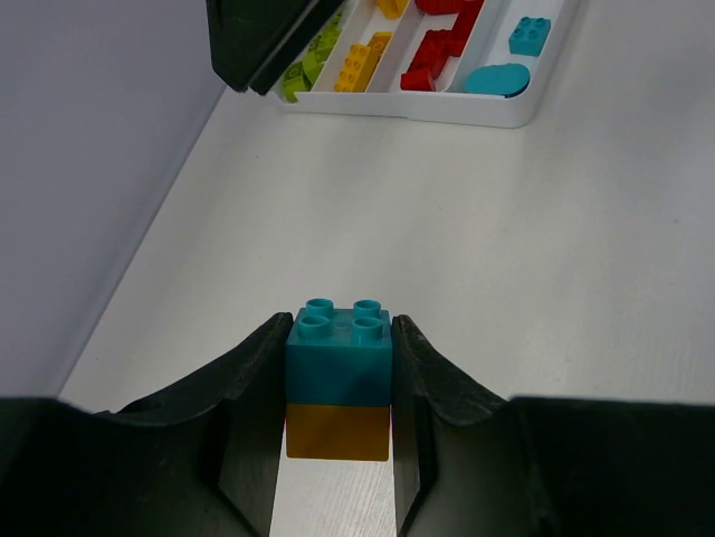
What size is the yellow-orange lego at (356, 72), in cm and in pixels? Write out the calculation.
Physical size: about 5.3 cm
Edges: (349, 90), (367, 47)
Size in pixels = sqrt((367 - 349)^2 + (90 - 47)^2) = 47 px
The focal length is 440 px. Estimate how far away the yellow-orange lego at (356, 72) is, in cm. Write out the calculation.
Depth = focal length * physical size / size in pixels = 440 * 5.3 / 47 = 49.6 cm
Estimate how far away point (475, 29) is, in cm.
46.7
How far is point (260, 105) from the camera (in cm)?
61.9
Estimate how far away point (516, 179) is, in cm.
41.1
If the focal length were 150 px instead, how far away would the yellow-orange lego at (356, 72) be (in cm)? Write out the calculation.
Depth = focal length * physical size / size in pixels = 150 * 5.3 / 47 = 16.9 cm
